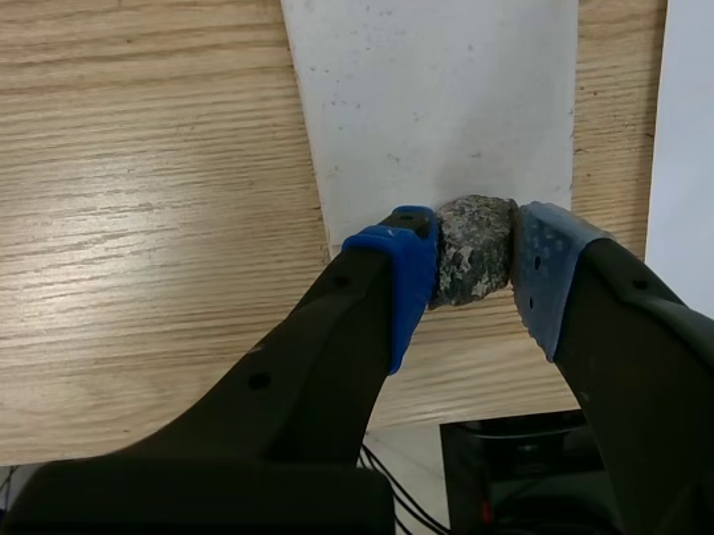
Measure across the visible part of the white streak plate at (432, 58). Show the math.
Real size ≈ 5.9 cm
Edge pixels: (297, 77), (575, 77)
Size in the image = 575 − 297 = 278 px
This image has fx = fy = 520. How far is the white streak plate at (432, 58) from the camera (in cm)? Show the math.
Distance = focal length × real size ÷ size in the image = 520 × 5.9 ÷ 278 = 11.0 cm
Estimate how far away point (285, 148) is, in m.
0.129
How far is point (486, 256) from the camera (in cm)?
14.1
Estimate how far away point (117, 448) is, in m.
0.174
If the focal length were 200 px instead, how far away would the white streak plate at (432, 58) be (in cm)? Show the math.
Distance = focal length × real size ÷ size in the image = 200 × 5.9 ÷ 278 = 4.2 cm
